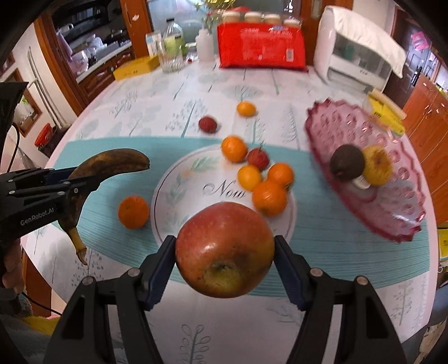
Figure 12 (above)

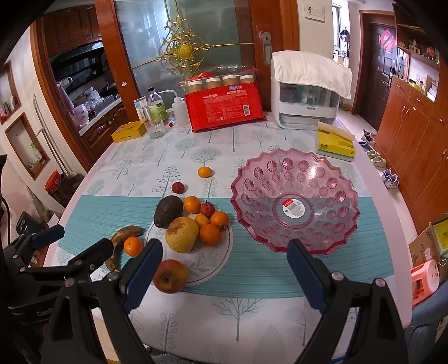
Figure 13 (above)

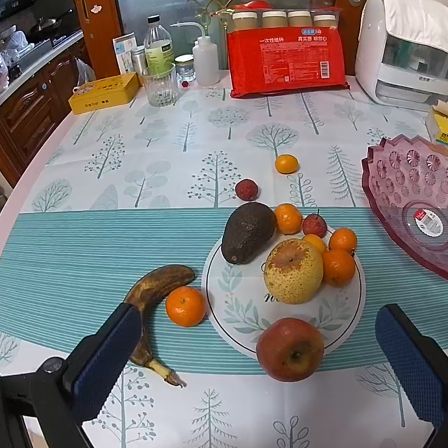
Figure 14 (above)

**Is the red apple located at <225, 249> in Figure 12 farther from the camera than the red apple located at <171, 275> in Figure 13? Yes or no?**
No.

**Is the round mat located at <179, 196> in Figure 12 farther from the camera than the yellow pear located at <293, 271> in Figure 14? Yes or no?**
No.

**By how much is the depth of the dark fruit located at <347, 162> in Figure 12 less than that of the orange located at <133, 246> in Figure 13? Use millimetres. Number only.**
127

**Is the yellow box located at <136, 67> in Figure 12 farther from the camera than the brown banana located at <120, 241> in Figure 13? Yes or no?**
Yes.

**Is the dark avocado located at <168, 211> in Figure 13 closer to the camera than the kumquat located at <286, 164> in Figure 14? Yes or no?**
Yes.

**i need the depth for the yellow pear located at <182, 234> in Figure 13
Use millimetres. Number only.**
294

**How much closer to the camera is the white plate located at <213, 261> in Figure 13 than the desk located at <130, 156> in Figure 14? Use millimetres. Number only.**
159

